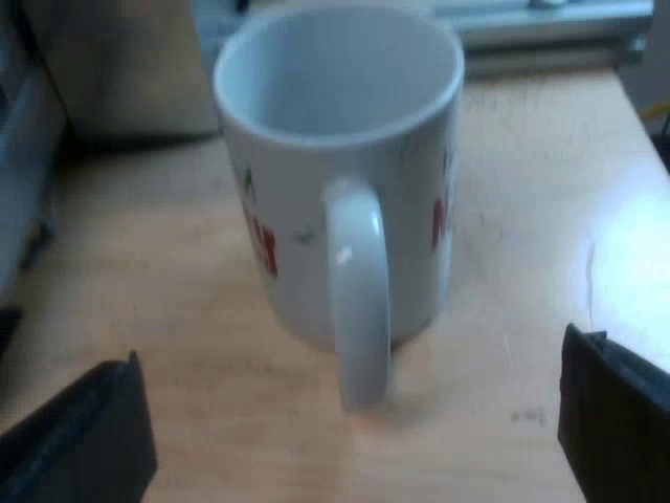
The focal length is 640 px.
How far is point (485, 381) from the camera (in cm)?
24.0
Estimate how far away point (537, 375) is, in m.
0.24
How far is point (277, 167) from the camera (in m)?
0.19
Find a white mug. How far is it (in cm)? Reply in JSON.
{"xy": [338, 99], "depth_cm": 25.7}
